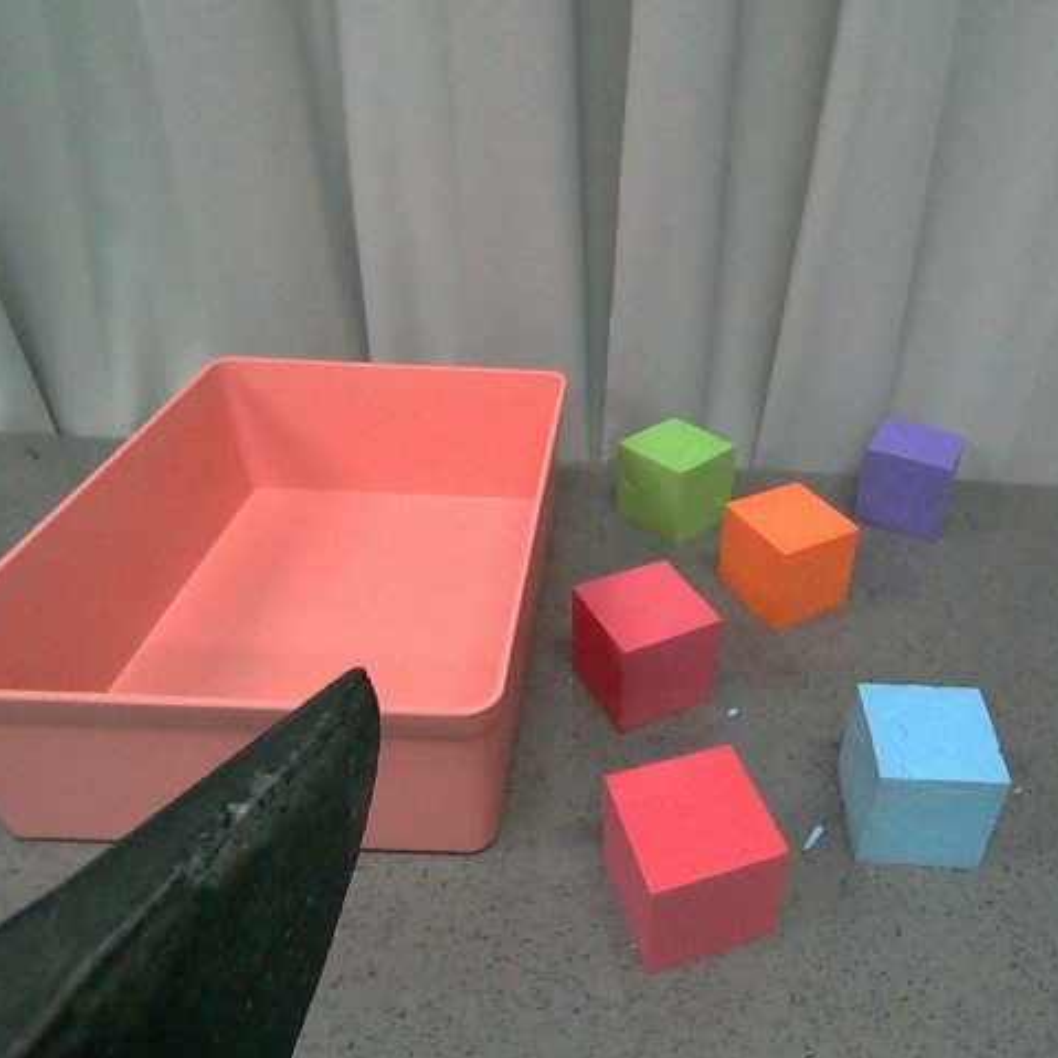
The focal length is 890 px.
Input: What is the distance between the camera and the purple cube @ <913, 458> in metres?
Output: about 0.637 meters
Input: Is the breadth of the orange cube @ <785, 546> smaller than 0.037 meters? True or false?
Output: false
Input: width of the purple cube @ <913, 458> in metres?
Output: about 0.065 meters
